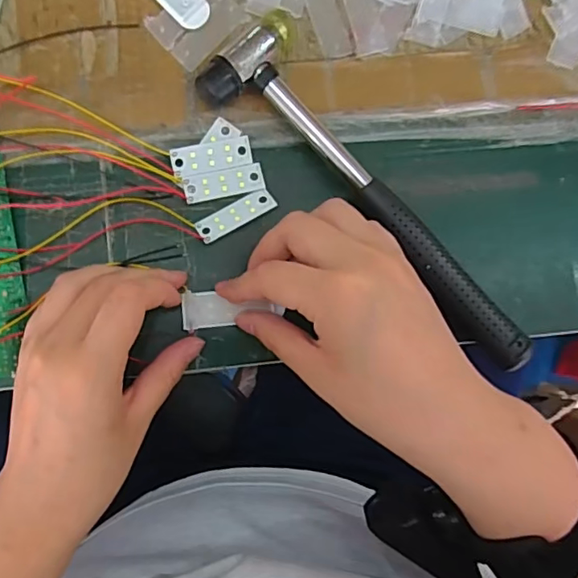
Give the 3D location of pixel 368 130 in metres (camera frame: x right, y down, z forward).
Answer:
(0.043, -0.092, 0.328)

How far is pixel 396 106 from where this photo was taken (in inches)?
12.93

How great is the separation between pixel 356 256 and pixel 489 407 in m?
0.085

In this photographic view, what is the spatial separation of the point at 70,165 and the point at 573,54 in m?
0.298

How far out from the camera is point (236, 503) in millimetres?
337

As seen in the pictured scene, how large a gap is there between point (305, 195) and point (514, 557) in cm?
20.5

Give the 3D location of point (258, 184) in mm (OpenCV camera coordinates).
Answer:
(-20, -59, 308)

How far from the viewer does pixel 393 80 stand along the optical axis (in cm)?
33.0

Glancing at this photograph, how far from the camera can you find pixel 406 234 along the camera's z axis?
30.7 centimetres

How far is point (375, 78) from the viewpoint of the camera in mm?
327

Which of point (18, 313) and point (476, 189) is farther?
point (476, 189)

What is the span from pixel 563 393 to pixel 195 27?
57.4 cm

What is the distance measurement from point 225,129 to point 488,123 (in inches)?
6.11

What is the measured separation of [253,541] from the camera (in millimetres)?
319

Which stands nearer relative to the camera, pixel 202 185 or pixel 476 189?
pixel 202 185

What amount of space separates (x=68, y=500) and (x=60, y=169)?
0.179 metres

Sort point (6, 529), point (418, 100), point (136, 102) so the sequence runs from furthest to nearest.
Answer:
point (418, 100), point (136, 102), point (6, 529)

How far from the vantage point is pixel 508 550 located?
10.06 inches

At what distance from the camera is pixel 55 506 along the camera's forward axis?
222 mm

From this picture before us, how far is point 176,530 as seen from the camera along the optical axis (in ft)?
1.046

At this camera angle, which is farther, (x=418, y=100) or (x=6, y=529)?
(x=418, y=100)

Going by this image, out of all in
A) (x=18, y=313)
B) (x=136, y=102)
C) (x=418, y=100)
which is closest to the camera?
(x=18, y=313)

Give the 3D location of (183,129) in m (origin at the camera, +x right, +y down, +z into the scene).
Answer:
(-0.063, -0.091, 0.304)
